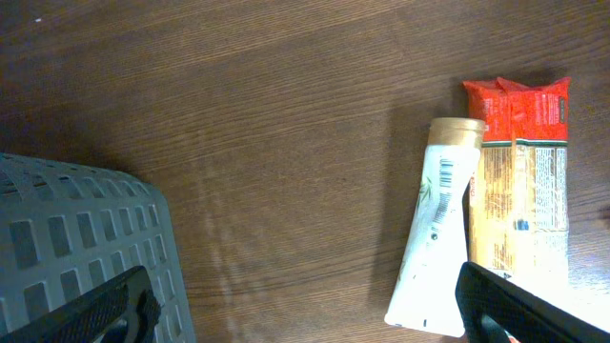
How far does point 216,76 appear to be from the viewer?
0.36 meters

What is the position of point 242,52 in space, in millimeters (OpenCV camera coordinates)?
(-74, -137, 355)

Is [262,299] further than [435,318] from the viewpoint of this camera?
Yes

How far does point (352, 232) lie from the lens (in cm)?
33.9

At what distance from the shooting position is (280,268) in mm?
349

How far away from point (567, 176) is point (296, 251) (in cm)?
29.2

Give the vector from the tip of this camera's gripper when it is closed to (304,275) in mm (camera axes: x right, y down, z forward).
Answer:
(-1, 82, 250)

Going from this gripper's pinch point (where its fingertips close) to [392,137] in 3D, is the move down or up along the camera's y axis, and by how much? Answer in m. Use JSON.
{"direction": "up", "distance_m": 0.071}

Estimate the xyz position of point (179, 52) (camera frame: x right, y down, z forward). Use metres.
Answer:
(-0.150, -0.141, 0.364)

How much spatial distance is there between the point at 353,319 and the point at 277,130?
226 millimetres

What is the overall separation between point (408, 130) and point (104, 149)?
359mm

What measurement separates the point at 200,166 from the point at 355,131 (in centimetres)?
18.2

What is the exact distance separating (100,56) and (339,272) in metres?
0.39

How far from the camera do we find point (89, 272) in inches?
8.26

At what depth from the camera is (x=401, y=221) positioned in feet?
1.09

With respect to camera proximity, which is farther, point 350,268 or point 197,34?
point 197,34

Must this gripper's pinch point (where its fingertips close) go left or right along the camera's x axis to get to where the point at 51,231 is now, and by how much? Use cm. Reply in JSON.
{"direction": "left", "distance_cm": 15.7}

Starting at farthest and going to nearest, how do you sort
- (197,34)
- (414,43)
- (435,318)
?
(197,34), (414,43), (435,318)

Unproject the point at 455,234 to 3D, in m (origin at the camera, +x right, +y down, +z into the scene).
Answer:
(0.142, 0.060, 0.295)

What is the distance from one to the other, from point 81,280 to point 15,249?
48 millimetres

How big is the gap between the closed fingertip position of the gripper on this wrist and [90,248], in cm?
19.5

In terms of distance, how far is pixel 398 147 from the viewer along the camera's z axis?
0.33m

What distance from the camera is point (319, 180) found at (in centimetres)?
34.4

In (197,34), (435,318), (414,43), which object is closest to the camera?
(435,318)

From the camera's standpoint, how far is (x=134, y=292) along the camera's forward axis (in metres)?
0.09

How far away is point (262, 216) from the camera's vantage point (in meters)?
0.35
